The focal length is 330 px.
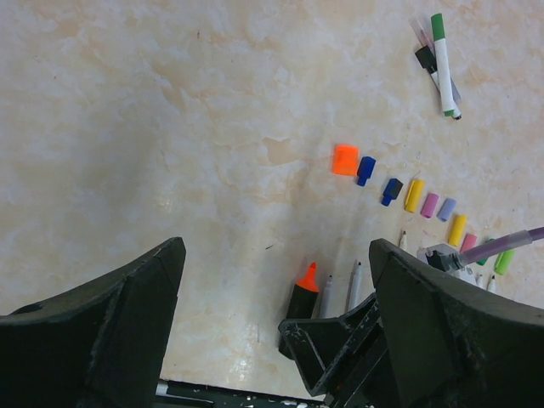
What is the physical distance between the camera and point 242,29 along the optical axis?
1.079 feet

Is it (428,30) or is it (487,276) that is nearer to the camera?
(428,30)

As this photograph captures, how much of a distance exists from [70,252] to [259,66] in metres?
0.246

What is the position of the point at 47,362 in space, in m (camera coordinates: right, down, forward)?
(-0.043, 0.030, 0.062)

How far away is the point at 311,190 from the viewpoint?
360 millimetres

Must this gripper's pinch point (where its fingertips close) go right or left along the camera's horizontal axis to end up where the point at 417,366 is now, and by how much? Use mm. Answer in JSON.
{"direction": "right", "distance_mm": 41}

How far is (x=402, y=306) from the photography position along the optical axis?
0.109m

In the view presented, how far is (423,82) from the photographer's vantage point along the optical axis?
1.369ft

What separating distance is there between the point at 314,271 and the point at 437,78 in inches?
11.34

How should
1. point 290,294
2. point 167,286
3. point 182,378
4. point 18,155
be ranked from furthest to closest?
point 290,294 > point 182,378 > point 18,155 > point 167,286

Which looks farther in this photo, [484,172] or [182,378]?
[484,172]

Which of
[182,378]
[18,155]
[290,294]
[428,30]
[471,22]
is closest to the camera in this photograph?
[18,155]

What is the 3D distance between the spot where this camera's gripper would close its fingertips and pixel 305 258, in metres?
0.215

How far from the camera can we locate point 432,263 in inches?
9.72

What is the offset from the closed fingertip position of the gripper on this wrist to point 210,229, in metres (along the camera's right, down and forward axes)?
(-0.064, 0.005, 0.170)

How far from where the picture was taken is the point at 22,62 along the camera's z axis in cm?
26.2

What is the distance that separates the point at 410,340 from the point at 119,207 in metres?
0.262

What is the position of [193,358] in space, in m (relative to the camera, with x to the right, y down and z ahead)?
(-0.079, 0.147, 0.315)

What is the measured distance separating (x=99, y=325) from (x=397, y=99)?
1.332 ft

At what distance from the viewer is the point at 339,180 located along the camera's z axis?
0.373 meters

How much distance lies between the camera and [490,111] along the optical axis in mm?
464

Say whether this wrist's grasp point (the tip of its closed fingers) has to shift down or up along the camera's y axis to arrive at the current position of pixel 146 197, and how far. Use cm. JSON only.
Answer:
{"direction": "up", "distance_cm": 2.5}

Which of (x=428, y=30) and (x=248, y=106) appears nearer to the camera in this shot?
(x=248, y=106)

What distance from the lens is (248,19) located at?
13.03 inches

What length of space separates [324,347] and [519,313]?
22.7 cm

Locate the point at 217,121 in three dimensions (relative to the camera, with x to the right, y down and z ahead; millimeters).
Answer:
(-57, -81, 321)

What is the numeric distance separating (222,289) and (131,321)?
0.768 ft
